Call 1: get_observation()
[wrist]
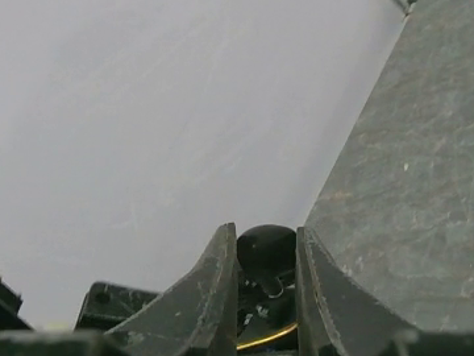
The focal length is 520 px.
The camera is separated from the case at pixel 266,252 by 153 millimeters.
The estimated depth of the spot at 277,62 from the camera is 804 millimeters.
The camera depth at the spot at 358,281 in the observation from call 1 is 599 millimeters.
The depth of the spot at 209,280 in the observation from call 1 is 103 millimeters.
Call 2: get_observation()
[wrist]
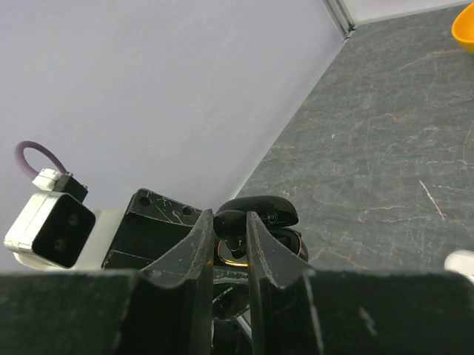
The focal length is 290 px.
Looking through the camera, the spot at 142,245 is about 209 millimeters away.
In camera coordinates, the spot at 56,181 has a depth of 210 millimeters.
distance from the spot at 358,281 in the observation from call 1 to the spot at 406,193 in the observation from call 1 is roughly 121 millimeters
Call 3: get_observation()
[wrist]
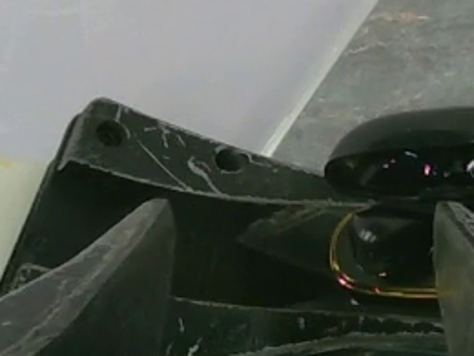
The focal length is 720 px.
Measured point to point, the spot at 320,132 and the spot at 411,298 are 487 millimeters apart.
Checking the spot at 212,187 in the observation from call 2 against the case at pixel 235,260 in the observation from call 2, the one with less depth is the case at pixel 235,260 in the observation from call 2.
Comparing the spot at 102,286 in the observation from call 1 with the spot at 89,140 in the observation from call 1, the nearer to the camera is the spot at 102,286 in the observation from call 1.
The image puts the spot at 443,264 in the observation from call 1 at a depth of 512 millimeters.
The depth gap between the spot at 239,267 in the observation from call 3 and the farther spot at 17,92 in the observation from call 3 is 429 millimeters.
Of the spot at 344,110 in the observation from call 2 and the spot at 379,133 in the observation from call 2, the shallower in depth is the spot at 379,133 in the observation from call 2.
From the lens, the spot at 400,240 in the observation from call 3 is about 158 millimeters away.
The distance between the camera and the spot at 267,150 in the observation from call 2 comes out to 708 millimeters.
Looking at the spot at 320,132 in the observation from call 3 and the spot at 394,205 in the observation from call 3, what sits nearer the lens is the spot at 394,205 in the observation from call 3.
